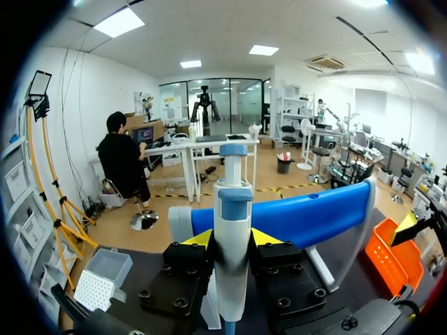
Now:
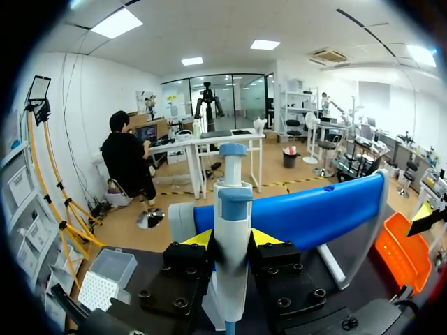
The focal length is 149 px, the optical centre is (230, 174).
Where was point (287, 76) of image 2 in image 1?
[284, 82]
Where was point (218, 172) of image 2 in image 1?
[213, 176]
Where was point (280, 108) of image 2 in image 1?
[276, 114]
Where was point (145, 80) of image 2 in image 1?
[144, 81]
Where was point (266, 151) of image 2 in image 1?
[260, 156]
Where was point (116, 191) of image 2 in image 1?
[111, 192]
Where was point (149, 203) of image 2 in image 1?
[143, 205]
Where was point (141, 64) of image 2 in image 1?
[140, 65]
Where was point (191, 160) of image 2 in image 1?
[185, 163]
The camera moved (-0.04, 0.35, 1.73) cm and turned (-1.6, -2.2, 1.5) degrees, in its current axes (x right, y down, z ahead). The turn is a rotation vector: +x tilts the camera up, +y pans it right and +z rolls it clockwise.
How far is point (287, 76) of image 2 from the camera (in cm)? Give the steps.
Same point in image 1: (284, 82)
Lens distortion: too large to triangulate
Depth: about 355.4 cm
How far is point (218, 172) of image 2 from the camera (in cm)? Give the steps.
Same point in image 1: (213, 176)
Lens distortion: small
With the camera's turn undone = (213, 176) rotated by (1.6, 2.2, -1.5) degrees = (219, 172)
Parallax in x = 219 - 218 = 1 px, too small to triangulate
Depth: about 255.2 cm
